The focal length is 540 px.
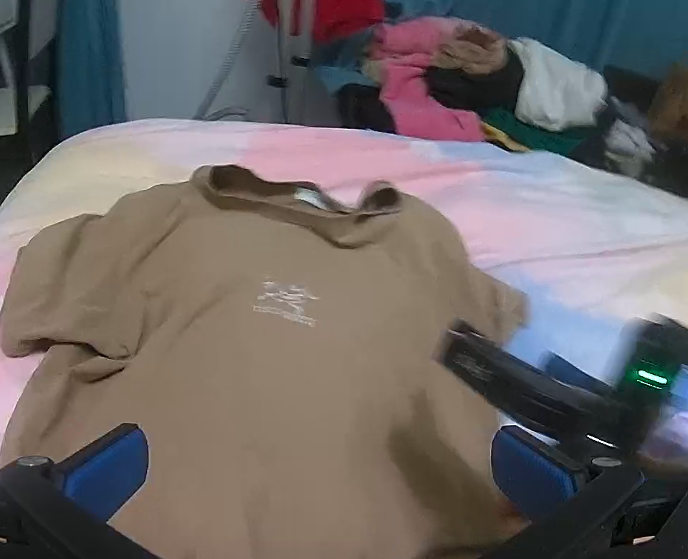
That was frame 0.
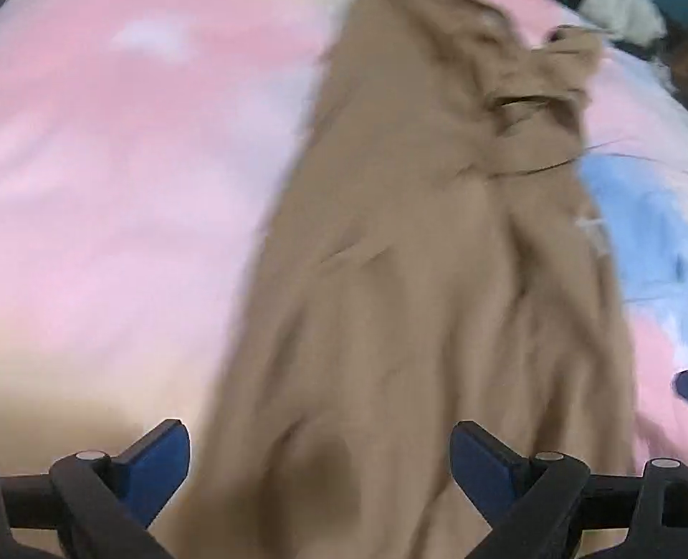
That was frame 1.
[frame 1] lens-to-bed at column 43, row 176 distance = 211 mm
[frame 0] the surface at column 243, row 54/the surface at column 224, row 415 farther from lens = The surface at column 243, row 54
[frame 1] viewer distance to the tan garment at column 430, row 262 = 264 mm
